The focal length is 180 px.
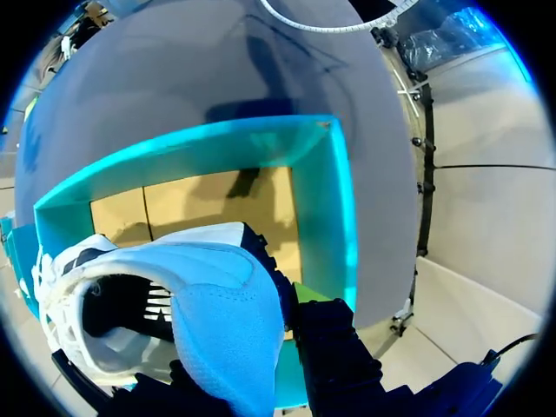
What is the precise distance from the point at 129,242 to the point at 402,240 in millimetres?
458

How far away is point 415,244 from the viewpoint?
27.5 centimetres

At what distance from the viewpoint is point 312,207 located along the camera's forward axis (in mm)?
165

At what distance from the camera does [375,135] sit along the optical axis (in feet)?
0.801

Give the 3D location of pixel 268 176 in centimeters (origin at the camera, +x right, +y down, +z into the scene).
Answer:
(-1.0, -4.6, 23.1)

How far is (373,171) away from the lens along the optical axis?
9.82 inches

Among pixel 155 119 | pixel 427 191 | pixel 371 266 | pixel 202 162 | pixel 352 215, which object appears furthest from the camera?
pixel 427 191

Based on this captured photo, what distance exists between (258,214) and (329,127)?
15.6 cm

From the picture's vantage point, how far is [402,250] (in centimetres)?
27.2

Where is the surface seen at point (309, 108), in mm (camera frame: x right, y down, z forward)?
(47, -150, 230)

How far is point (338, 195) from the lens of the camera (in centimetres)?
10.6

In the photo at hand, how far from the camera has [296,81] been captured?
0.223 m

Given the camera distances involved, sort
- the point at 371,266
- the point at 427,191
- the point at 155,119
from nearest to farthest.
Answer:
the point at 155,119, the point at 371,266, the point at 427,191

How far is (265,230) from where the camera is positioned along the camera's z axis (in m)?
0.238

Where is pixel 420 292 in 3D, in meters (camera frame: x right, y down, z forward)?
(1.160, 0.646, 1.045)

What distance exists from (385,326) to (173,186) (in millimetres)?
1926

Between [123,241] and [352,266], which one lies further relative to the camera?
[123,241]

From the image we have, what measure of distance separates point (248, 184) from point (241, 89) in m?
0.141

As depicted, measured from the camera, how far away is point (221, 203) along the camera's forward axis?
228mm

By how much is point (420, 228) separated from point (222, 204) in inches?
60.57

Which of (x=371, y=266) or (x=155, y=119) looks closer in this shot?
(x=155, y=119)

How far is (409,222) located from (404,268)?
0.295 feet

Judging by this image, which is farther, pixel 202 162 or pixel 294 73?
pixel 294 73
